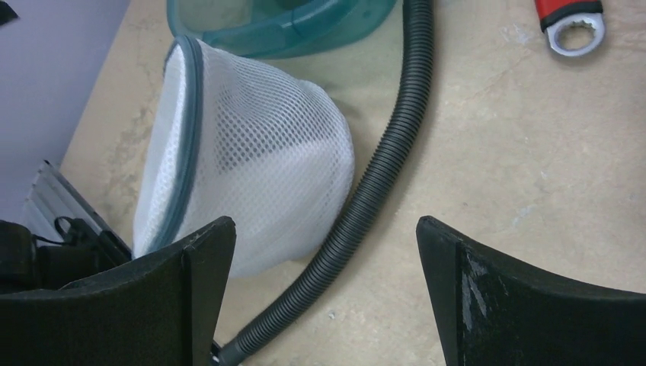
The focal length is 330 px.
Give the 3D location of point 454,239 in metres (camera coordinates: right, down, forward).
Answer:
(0.041, 0.017, 0.109)

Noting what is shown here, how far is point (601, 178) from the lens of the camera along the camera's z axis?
0.203 metres

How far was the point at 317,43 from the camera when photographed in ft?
0.981

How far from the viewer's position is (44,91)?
1.835 ft

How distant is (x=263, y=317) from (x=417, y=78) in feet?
0.764

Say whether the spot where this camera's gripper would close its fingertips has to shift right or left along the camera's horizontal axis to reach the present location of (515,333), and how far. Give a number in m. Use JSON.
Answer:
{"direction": "right", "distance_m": 0.043}

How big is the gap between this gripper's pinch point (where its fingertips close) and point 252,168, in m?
0.077

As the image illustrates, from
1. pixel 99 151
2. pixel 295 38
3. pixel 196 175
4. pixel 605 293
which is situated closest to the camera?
pixel 605 293

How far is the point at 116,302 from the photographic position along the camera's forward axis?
6.7 centimetres

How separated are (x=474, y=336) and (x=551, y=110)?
19.5 centimetres

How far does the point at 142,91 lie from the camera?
48.6 centimetres

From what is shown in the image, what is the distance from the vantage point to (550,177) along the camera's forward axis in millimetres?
216

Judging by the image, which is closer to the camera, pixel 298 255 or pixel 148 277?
pixel 148 277

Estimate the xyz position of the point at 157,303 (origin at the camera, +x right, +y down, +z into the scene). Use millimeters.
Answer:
(-43, 29, 83)

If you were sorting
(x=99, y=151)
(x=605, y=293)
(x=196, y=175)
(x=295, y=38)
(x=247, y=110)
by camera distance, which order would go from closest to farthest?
(x=605, y=293)
(x=196, y=175)
(x=247, y=110)
(x=295, y=38)
(x=99, y=151)

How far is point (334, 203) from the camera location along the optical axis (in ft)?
0.822

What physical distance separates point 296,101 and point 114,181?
0.383 m

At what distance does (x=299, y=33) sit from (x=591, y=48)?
0.195m

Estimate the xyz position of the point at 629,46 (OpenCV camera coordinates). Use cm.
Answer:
(19.1, -9.0, 20.8)

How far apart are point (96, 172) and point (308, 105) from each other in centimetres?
44.2

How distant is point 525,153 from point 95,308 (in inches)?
9.75

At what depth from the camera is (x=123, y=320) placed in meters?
0.069

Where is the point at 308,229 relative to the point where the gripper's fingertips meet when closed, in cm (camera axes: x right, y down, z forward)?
(-1.4, 1.5, 9.4)

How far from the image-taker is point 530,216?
0.218 meters

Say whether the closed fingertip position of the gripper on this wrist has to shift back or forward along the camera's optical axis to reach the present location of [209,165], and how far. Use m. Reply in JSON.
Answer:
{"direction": "forward", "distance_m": 0.036}

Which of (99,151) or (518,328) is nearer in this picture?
(518,328)
